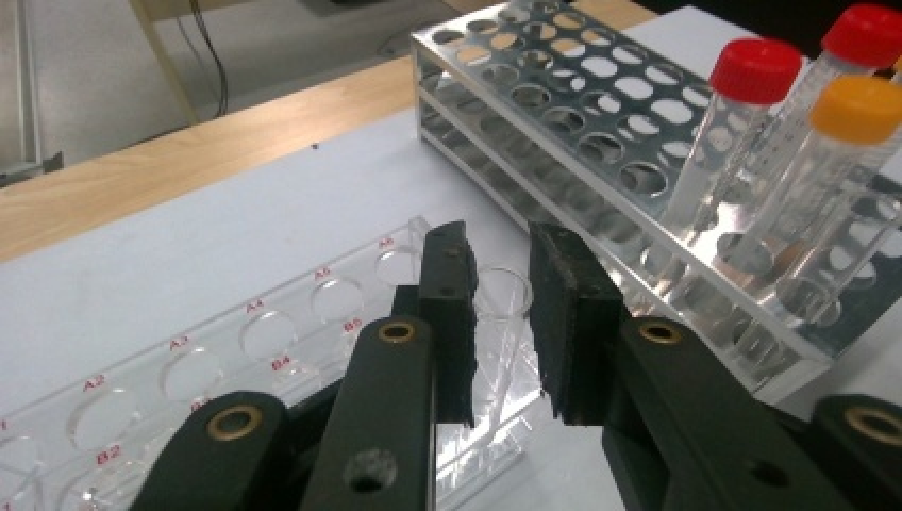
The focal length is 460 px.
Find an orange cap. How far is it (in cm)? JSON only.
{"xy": [856, 111], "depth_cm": 12.7}
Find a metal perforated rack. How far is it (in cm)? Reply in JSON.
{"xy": [558, 111], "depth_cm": 21.4}
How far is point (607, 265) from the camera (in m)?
0.206
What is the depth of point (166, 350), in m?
0.140
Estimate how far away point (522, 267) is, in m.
0.248
